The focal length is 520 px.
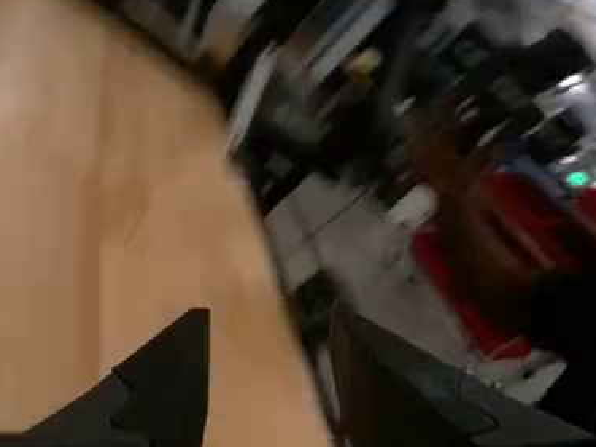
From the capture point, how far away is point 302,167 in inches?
34.92

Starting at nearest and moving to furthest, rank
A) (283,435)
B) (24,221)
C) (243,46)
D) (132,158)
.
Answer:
(24,221), (283,435), (132,158), (243,46)

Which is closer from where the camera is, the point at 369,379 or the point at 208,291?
the point at 369,379

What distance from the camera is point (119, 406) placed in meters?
0.061

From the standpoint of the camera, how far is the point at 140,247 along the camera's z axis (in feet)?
1.192

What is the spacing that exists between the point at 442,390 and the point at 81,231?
300 mm

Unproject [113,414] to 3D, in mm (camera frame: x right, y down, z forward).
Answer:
(-22, 23, 59)

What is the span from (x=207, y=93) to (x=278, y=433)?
562 mm

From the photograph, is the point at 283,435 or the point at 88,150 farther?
the point at 88,150

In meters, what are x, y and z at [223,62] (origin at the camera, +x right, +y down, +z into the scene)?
(-0.112, -0.236, 0.759)

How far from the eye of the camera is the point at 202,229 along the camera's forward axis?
461mm

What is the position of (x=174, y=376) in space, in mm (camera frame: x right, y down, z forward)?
(-18, 22, 70)

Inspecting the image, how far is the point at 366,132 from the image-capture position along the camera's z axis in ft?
2.903

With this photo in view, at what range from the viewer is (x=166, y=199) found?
44.5 centimetres

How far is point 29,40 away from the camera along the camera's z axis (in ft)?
1.475

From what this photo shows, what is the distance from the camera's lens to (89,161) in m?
0.391

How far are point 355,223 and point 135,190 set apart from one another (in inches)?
142.90

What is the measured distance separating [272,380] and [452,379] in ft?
1.064

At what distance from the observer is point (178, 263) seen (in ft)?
1.283

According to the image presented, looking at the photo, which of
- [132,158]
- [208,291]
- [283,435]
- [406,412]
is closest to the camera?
[406,412]

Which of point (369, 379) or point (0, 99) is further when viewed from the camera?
point (0, 99)

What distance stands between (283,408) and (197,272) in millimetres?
121

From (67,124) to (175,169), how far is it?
0.123 metres
